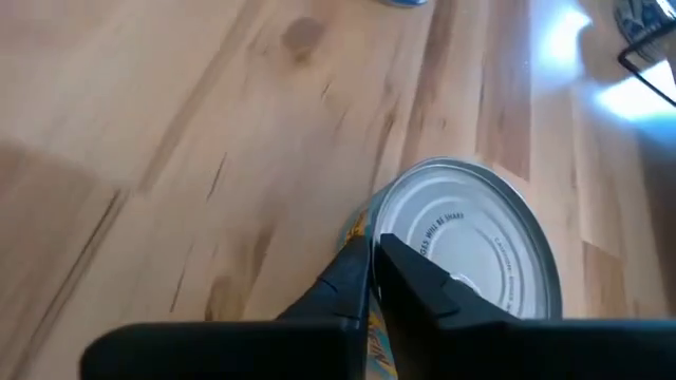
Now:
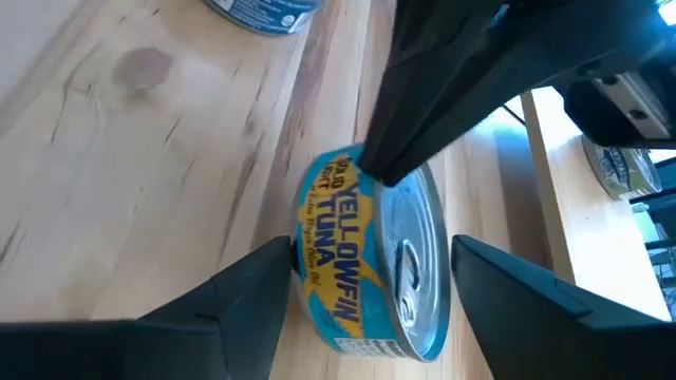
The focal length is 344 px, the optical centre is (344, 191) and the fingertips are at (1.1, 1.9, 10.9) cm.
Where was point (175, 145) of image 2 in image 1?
[329, 100]
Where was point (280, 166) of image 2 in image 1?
[418, 122]
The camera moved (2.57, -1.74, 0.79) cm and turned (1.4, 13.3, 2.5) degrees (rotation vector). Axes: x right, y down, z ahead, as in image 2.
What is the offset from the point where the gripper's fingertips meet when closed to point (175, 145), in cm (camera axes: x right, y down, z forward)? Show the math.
Match in image 1: (329, 100)
Lens distortion: small
With the camera's turn undone = (329, 100) rotated by (-1.4, -13.3, -2.5) degrees = (243, 108)
Disparity in x = 243 - 175 = 68 px
Pixels from centre = 243 - 344 = -101 px
Depth = (focal length · move right - pixels from centre · move ahead) / disparity = (344 · 2.57 - (-101) · 0.79) / 68 = (884.08 - (-79.79)) / 68 = 963.87 / 68 = 14.2 cm
Right of the camera = (x - centre x) · depth / focal length = (175 - 344) · 14.2 / 344 = -7.0 cm
Down from the camera = (y - centre y) · depth / focal length = (145 - 191) · 14.2 / 344 = -1.9 cm
Offset = (right, down, depth) - fingertips = (-7.0, -1.9, 14.2) - (1.1, 1.9, 10.9) = (-8.1, -3.8, 3.3) cm
Between the fingers? no
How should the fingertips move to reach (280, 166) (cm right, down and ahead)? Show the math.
Match in image 1: (418, 122)
Lens distortion: small
With the camera's turn undone = (418, 122) rotated by (-1.4, -13.3, -2.5) degrees = (334, 131)
Disparity in x = 334 - 280 = 54 px
Pixels from centre = 334 - 344 = -10 px
Depth = (focal length · move right - pixels from centre · move ahead) / disparity = (344 · 2.57 - (-10) · 0.79) / 54 = (884.08 - (-7.9)) / 54 = 891.98 / 54 = 16.5 cm
Right of the camera = (x - centre x) · depth / focal length = (280 - 344) · 16.5 / 344 = -3.1 cm
Down from the camera = (y - centre y) · depth / focal length = (166 - 191) · 16.5 / 344 = -1.2 cm
Offset = (right, down, depth) - fingertips = (-3.1, -1.2, 16.5) - (1.1, 1.9, 10.9) = (-4.2, -3.1, 5.6) cm
Between the fingers? no
